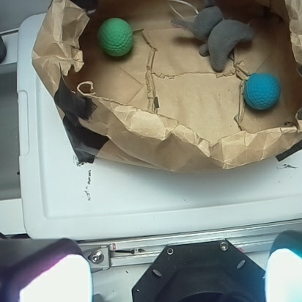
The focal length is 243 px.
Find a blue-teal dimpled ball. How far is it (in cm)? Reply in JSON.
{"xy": [262, 91], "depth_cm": 26.2}
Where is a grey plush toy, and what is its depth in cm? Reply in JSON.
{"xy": [220, 32], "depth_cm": 26.0}
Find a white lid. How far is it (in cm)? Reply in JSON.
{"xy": [189, 194], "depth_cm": 28.4}
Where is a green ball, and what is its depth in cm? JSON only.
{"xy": [116, 37], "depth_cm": 26.3}
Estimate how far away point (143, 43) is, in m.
0.296
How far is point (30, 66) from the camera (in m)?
0.300
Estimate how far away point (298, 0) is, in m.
0.188
